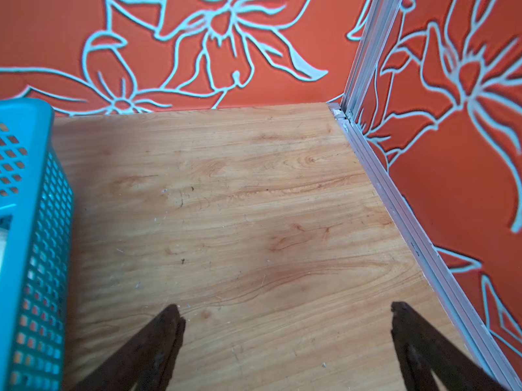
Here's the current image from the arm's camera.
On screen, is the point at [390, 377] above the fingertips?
No.
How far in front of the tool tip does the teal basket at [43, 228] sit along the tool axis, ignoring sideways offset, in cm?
9.7 cm more.
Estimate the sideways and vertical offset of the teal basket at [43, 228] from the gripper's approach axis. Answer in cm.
You'd move 21.2 cm left and 2.8 cm down.
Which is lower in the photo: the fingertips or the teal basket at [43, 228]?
In the photo, the fingertips appear lower than the teal basket at [43, 228].
